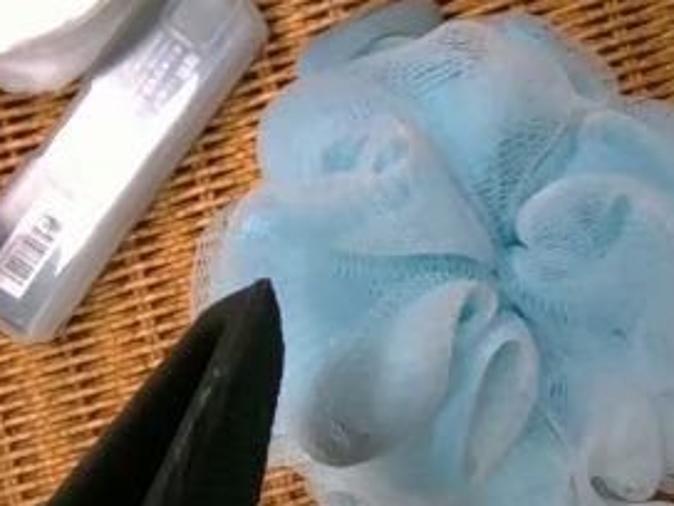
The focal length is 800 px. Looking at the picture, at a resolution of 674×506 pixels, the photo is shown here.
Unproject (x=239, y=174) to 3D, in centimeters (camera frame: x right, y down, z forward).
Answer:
(-3.0, -2.5, 27.4)

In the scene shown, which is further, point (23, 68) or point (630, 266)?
point (23, 68)

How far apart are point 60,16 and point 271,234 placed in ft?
0.408

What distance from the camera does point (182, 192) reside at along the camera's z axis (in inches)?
10.89

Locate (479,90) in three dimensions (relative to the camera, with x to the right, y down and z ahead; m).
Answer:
(0.030, -0.034, 0.168)

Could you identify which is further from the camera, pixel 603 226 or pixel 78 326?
pixel 78 326

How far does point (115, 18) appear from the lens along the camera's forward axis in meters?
0.260

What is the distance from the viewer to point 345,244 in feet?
0.531

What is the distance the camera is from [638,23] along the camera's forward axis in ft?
0.866

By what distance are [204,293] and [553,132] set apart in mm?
139

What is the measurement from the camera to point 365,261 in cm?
16.2

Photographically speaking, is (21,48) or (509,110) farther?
(21,48)

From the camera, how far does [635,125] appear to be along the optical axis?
0.549ft

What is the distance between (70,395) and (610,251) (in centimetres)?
18.7

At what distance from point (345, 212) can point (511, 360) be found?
44 mm

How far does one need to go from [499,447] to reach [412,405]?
22mm

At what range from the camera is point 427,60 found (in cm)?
17.5

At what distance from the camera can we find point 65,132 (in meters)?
0.267

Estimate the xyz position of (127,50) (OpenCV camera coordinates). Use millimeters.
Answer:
(-62, -61, 266)

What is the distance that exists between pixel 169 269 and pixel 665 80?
176 millimetres

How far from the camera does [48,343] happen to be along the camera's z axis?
0.277m
